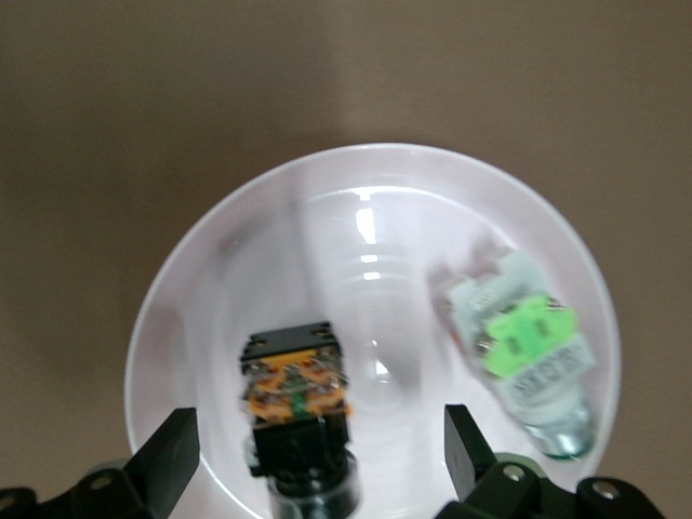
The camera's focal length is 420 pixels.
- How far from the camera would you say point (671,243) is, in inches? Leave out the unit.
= 7.1
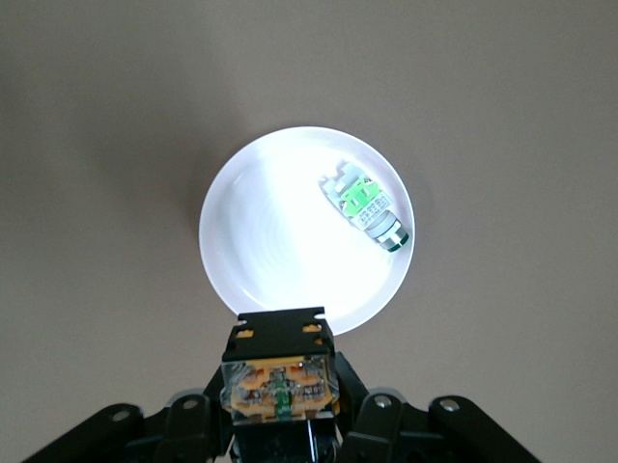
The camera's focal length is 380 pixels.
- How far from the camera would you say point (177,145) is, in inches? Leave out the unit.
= 12.3
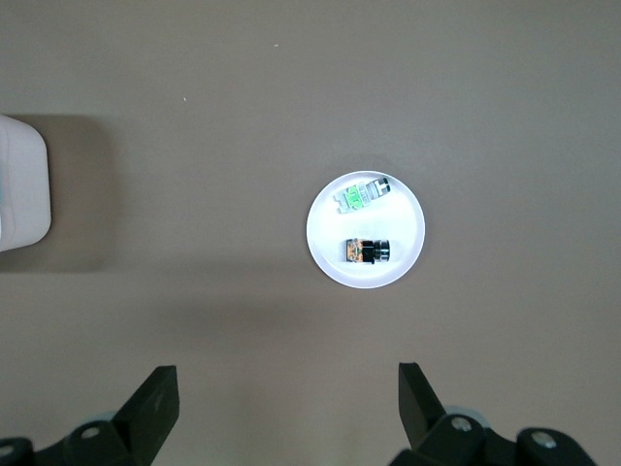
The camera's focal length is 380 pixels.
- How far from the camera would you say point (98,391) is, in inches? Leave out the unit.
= 25.2
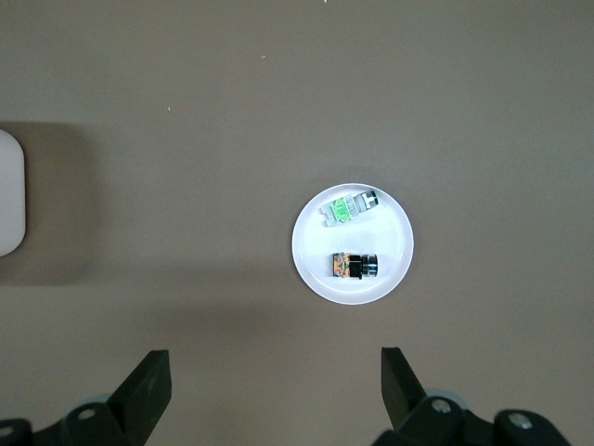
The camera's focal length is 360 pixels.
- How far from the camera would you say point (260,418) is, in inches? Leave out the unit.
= 22.4
